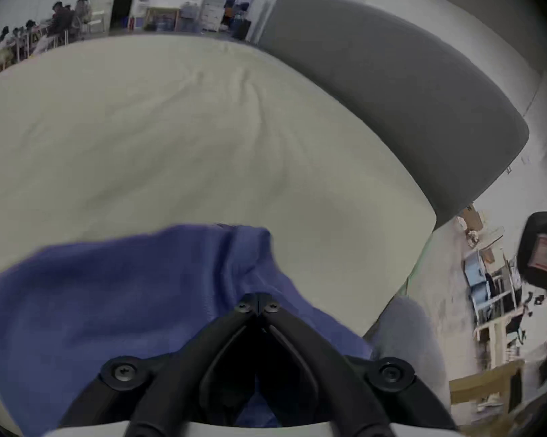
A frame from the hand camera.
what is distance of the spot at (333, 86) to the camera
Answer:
69.6 centimeters
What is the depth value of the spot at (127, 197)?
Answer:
14.4 centimeters
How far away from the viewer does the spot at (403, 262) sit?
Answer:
27.9 centimeters
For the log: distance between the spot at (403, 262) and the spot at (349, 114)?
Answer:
59.9 centimeters
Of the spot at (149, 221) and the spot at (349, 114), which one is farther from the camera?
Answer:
the spot at (349, 114)
